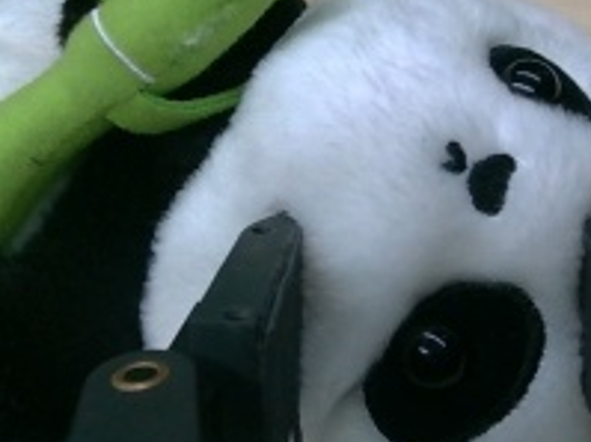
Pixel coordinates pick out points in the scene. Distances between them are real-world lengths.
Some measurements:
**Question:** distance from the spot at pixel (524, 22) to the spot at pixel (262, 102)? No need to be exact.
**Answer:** 48 millimeters

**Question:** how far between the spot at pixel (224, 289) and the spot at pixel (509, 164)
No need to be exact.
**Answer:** 44 millimeters

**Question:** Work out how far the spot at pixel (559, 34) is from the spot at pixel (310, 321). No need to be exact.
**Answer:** 66 millimeters

